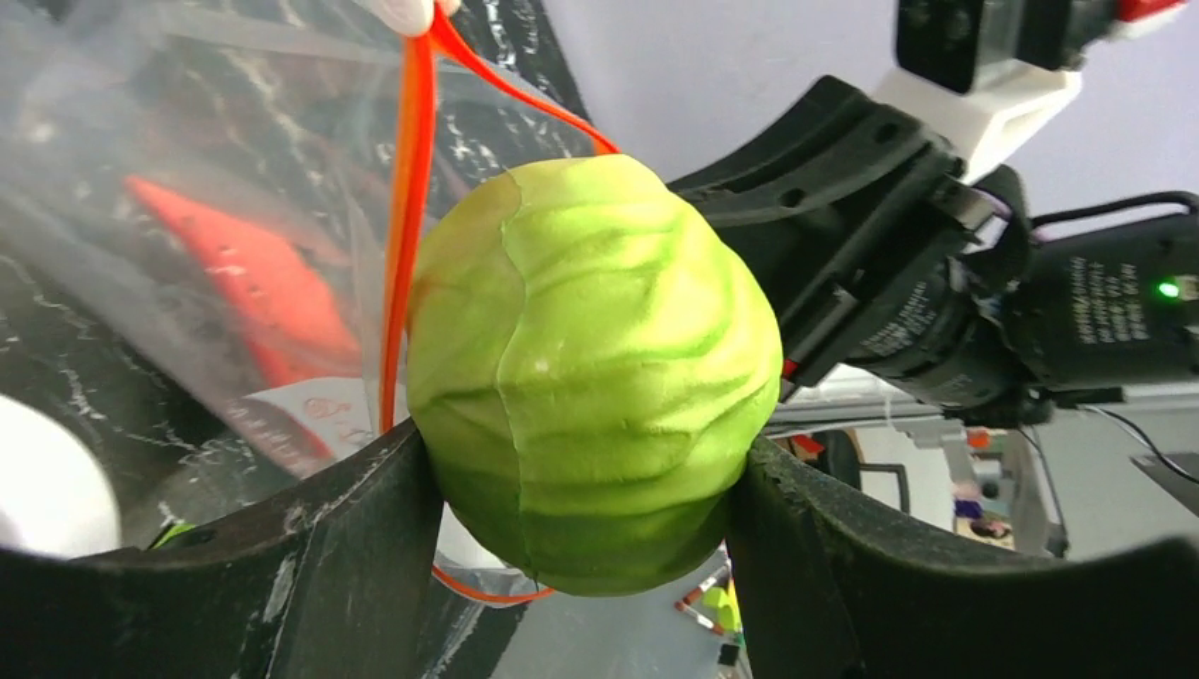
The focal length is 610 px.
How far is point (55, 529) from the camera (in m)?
0.158
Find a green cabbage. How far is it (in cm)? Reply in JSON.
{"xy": [597, 347], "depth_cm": 10.0}
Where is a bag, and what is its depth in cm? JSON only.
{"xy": [226, 190], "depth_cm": 35.4}
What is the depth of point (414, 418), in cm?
11.9
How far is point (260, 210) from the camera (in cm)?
37.0
